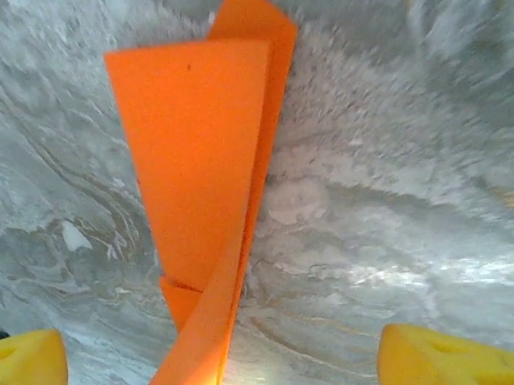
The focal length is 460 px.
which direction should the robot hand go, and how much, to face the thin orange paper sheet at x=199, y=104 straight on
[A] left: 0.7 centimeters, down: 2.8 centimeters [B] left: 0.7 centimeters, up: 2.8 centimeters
B
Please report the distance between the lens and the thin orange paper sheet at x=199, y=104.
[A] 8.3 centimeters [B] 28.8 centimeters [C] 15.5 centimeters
C
